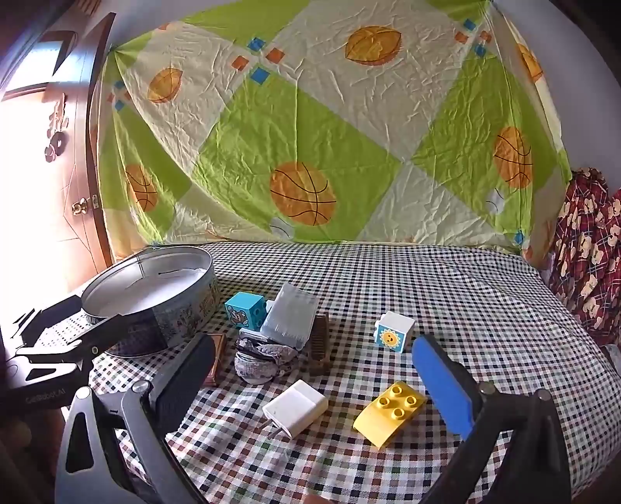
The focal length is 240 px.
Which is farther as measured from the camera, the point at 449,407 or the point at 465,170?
the point at 465,170

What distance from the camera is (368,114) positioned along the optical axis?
16.99 inches

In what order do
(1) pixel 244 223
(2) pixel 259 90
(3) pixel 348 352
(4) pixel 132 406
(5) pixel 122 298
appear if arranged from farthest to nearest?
(1) pixel 244 223 > (2) pixel 259 90 > (5) pixel 122 298 > (3) pixel 348 352 > (4) pixel 132 406

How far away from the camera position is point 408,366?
0.234 meters

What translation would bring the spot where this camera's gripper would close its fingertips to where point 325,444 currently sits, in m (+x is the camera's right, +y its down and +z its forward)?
(0.009, 0.112, 0.030)

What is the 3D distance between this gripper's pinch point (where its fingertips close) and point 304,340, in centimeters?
13.0

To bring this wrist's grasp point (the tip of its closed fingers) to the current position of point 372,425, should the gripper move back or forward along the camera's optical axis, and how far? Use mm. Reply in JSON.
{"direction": "forward", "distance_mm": 18}

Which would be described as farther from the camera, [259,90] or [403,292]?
[259,90]

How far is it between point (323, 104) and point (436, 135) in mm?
259

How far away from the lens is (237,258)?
0.549 meters

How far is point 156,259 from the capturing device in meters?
0.441

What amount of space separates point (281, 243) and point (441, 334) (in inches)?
17.96

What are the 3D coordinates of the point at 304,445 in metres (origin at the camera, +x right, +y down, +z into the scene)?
(-0.008, 0.150, 0.159)

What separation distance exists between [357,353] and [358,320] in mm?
64

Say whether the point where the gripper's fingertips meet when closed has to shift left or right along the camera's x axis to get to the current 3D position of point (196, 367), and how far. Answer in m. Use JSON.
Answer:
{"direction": "left", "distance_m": 0.050}

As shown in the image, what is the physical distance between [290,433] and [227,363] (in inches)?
4.86

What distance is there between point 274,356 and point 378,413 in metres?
0.114

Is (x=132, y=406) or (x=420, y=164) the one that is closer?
(x=132, y=406)

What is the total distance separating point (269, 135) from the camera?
0.477m

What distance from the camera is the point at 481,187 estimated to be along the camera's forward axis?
44.5cm

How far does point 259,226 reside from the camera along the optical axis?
61.1 centimetres

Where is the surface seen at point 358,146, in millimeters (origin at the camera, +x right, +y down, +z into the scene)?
(98, -264, 467)

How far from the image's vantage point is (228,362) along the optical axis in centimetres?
25.2

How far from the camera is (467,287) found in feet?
1.233

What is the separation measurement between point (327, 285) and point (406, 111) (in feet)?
1.363

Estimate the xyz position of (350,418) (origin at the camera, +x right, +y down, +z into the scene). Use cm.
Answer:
(3.4, 13.7, 18.3)

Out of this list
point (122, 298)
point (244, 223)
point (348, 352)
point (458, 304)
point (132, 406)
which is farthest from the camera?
point (244, 223)
